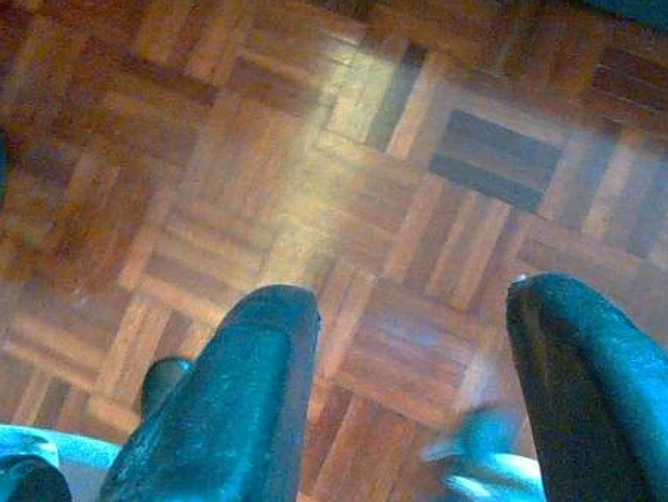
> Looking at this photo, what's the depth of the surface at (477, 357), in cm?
65.9 cm
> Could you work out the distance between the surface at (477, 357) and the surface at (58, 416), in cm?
49.3 cm
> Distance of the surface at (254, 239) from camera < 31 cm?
No
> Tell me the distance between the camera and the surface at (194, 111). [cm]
71.4 cm
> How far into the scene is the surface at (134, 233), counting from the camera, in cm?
71.9 cm
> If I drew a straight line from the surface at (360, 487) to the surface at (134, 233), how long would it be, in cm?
39.3 cm
